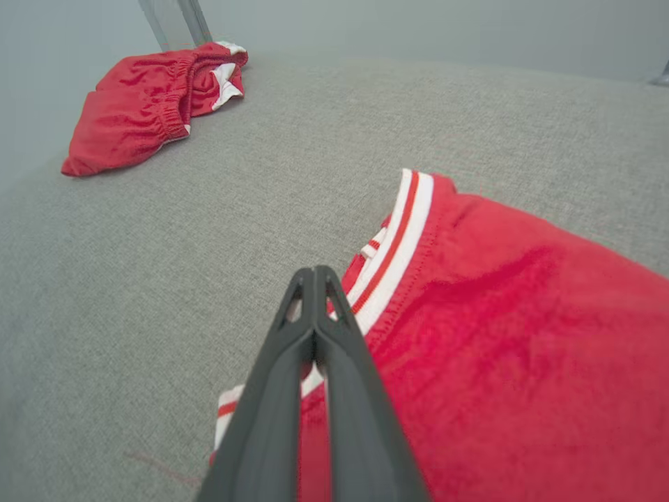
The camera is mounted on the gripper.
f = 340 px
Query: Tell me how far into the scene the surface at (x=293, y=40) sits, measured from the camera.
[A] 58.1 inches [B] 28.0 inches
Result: B
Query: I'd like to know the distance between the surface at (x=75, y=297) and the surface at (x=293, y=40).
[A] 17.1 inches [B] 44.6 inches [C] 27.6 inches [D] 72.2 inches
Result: C
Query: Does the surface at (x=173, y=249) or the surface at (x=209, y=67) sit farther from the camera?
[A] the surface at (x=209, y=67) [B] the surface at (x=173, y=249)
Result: A
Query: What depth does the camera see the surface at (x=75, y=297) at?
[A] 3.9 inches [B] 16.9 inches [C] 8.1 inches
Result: C
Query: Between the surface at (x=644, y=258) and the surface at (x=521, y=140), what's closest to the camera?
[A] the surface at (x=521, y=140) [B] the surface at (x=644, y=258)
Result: B
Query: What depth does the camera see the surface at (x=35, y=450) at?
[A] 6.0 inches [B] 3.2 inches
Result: A
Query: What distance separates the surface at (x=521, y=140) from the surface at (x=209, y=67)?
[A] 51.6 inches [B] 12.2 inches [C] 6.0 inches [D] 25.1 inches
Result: B
